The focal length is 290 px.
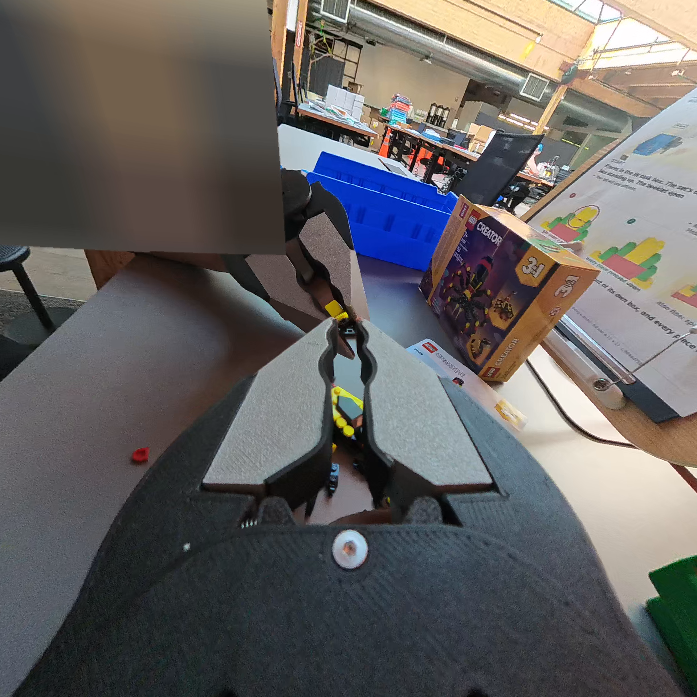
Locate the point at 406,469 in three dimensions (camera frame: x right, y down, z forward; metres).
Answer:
(0.013, 0.028, 0.067)

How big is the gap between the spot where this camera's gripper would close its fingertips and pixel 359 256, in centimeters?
37.6

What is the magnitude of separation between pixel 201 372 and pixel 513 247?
30.6 cm

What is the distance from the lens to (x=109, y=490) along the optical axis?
0.529ft

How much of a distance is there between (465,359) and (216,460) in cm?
31.8

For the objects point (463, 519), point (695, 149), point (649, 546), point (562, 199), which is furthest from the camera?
point (562, 199)

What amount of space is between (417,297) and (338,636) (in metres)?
0.427

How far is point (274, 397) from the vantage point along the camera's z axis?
8.7 cm

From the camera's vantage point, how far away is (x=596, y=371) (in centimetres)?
25.2

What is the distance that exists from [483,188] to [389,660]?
1765 millimetres

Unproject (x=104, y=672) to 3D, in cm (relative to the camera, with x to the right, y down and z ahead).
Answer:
(-3.1, 4.2, 3.8)

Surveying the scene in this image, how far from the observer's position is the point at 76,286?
4.219ft

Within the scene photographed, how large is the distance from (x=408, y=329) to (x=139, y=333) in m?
0.279

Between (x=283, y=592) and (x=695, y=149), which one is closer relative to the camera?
(x=283, y=592)

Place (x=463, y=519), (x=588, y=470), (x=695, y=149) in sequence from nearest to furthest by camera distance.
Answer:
1. (x=463, y=519)
2. (x=588, y=470)
3. (x=695, y=149)

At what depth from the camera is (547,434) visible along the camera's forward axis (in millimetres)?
289

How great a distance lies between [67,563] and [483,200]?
168.8 cm

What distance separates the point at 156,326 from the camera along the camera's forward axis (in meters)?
0.260

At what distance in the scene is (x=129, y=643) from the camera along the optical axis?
1.57 inches

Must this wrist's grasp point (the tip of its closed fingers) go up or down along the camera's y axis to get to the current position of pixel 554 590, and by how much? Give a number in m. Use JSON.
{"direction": "down", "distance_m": 0.051}

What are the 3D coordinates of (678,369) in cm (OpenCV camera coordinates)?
(25.8, 1.6, 22.9)

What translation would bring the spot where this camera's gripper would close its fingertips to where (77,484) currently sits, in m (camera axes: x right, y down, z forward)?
(-0.148, 0.088, 0.007)

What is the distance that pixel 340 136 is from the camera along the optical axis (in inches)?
111.65

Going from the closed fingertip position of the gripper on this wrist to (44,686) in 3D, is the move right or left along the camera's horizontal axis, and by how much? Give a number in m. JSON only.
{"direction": "left", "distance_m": 0.040}

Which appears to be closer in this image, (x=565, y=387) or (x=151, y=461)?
(x=151, y=461)

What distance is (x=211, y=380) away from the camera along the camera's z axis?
0.765 ft

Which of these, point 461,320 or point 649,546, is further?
point 461,320
